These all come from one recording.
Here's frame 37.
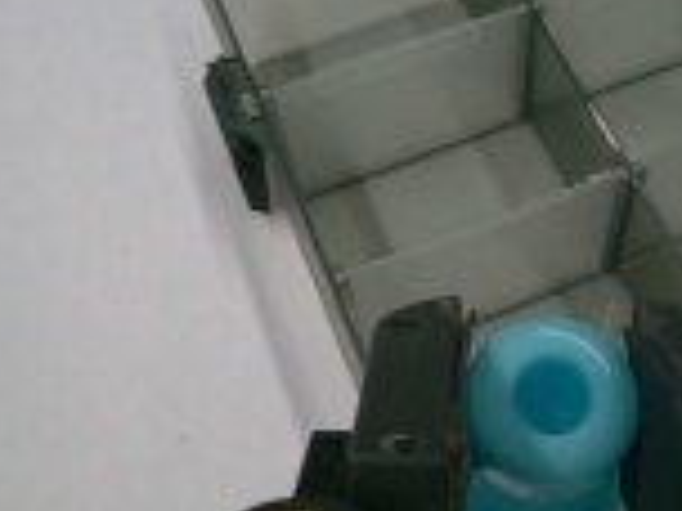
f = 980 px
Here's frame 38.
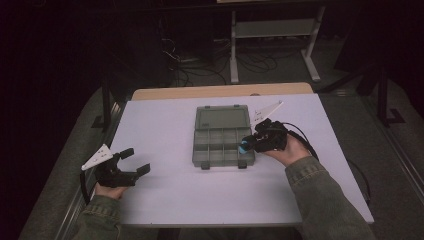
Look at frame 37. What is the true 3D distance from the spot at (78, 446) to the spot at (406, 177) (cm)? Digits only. 10.0
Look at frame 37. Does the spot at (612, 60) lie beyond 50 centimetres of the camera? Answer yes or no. No
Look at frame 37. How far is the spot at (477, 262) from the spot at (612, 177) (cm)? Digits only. 3.2
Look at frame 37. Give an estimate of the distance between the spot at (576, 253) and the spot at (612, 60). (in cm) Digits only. 5.9
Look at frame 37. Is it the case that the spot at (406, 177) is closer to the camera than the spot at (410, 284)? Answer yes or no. No
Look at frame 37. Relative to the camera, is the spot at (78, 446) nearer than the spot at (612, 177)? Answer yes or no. No
